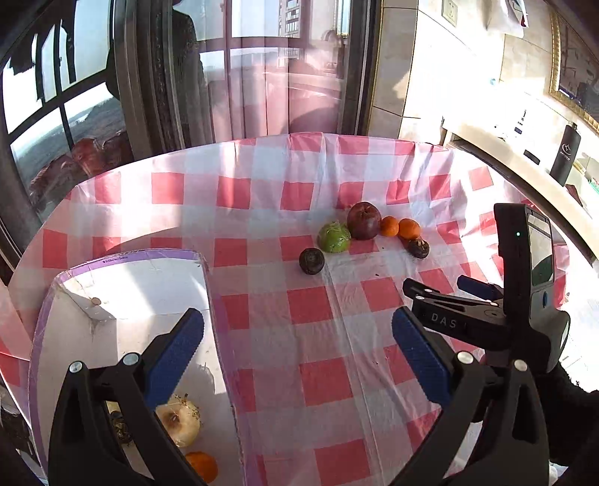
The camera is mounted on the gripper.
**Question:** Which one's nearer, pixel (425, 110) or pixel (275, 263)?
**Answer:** pixel (275, 263)

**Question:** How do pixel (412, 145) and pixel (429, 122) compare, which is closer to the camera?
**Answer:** pixel (412, 145)

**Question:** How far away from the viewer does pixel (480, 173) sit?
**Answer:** 37.9 centimeters

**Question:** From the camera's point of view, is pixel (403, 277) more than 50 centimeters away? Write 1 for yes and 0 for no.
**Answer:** 0

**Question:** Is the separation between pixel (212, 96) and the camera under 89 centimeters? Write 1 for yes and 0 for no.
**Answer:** 1

